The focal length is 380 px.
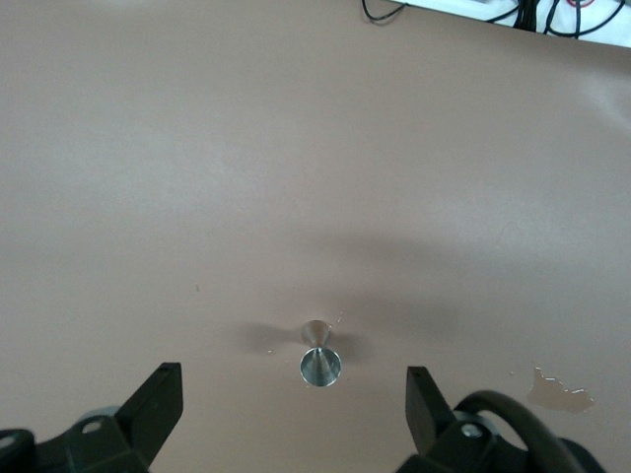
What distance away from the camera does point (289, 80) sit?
1.720ft

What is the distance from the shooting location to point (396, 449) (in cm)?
58.1

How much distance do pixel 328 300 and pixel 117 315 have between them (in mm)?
300

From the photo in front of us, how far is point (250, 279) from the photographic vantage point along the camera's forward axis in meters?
0.544

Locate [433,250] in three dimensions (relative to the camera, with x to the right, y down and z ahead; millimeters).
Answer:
(168, 15, 558)

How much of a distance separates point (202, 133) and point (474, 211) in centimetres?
40.2

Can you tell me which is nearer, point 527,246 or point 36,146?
point 36,146

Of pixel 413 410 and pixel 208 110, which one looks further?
pixel 208 110

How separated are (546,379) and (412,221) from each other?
1.081ft

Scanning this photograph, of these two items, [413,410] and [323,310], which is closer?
[413,410]

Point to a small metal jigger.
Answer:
(321, 357)

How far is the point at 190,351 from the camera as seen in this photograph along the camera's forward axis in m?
0.547

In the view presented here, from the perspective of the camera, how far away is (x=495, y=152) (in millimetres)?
552

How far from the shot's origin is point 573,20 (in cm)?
54.5

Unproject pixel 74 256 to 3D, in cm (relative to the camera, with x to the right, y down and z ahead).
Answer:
(-33.8, 2.2, 52.5)

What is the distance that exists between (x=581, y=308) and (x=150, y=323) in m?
0.644

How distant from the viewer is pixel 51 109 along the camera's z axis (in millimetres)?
506

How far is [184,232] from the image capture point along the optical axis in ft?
1.745
